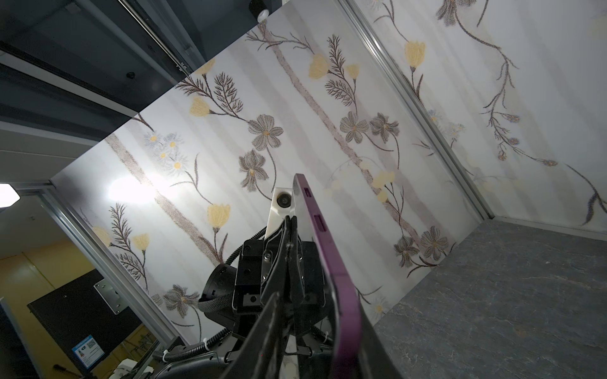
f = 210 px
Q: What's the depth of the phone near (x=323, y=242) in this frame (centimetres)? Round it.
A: Its depth is about 9 centimetres.
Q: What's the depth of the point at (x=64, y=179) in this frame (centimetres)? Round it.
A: Its depth is about 62 centimetres.
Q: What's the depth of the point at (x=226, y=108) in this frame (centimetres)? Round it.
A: Its depth is about 67 centimetres.
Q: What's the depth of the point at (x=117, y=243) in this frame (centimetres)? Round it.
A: Its depth is about 63 centimetres.
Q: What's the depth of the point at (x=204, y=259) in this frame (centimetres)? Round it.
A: Its depth is about 67 centimetres.
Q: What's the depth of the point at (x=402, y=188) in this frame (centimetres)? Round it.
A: Its depth is about 75 centimetres.
